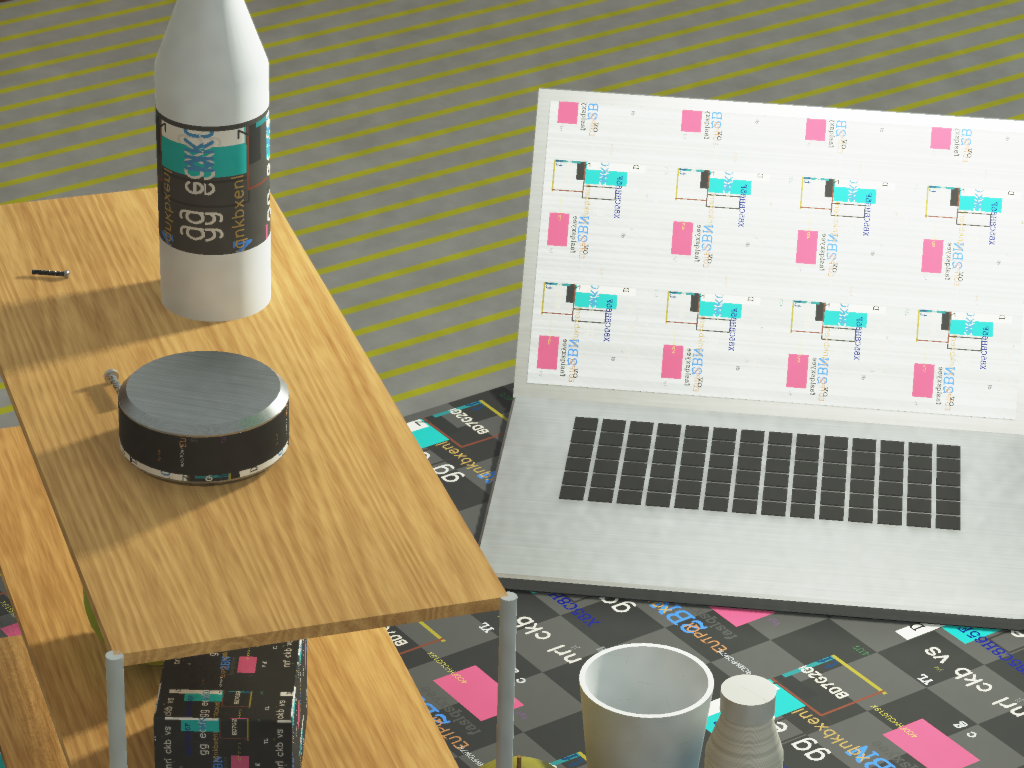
What's the z-distance of the bolt seen at (112, 379) from the camera? Use m. Answer in JSON.
=> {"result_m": 1.78}
Which object, the can seen at (203, 418) or the laptop seen at (769, 361), has more distance to the camera? Answer in JSON.
=> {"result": "laptop"}
What's the distance between the bolt seen at (112, 379) and the can seen at (203, 418)? Use m. Answer in JSON.
=> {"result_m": 0.11}
